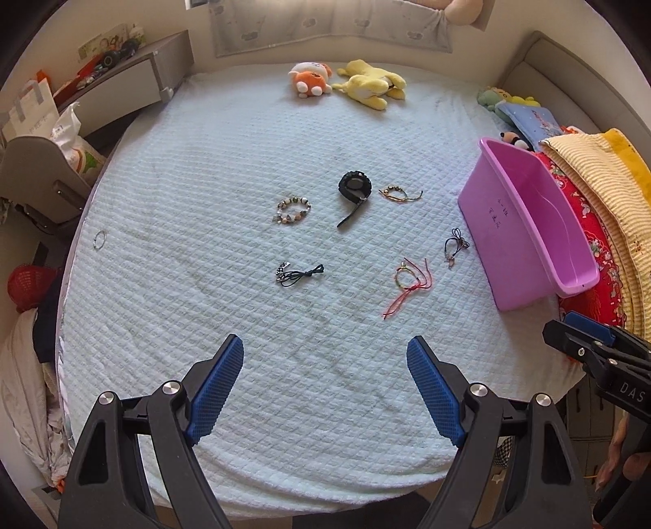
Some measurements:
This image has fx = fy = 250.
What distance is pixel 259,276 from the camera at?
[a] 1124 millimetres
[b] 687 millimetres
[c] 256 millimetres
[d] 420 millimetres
d
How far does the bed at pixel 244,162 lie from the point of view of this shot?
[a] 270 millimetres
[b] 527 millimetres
b
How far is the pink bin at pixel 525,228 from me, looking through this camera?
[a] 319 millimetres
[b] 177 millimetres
a
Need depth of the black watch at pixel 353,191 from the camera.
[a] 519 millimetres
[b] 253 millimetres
a
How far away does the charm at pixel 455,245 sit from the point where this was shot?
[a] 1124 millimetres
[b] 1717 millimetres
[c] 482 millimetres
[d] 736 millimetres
c
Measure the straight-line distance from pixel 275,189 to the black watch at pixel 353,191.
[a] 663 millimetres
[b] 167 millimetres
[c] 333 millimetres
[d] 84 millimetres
b
